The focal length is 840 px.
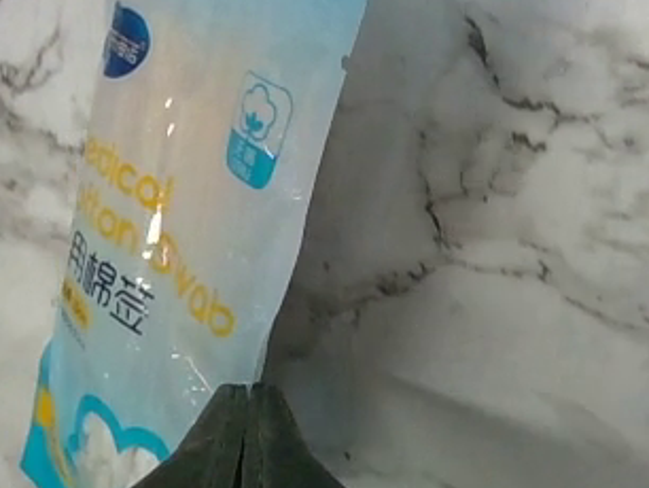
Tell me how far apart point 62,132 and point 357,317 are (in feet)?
0.31

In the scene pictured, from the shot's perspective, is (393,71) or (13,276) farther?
(13,276)

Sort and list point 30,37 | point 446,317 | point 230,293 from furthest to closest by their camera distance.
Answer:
1. point 30,37
2. point 446,317
3. point 230,293

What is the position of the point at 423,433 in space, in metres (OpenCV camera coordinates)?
(0.020, 0.039, 0.171)

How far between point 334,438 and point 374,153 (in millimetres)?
62

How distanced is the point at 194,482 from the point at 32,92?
151 mm

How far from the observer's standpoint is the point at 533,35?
15.4cm

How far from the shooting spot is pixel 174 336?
0.16 m

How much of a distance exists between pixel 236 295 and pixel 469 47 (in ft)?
0.21

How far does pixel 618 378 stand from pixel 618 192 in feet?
0.11

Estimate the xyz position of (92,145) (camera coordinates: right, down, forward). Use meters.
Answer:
(-0.049, -0.021, 0.175)

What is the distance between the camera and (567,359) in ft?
0.51

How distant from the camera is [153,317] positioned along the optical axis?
0.16m

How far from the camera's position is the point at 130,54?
0.16 meters

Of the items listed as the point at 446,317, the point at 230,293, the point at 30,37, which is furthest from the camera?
the point at 30,37

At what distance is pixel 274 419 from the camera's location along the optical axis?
0.400 feet

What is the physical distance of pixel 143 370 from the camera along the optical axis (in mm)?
167

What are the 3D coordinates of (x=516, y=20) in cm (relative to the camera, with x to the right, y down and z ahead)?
(3.5, -4.1, 15.6)

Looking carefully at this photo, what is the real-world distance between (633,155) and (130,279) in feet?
0.32

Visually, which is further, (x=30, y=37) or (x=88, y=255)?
(x=30, y=37)

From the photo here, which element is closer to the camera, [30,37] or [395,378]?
[395,378]

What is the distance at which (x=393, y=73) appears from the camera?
0.17 metres

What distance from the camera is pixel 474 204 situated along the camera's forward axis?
162mm
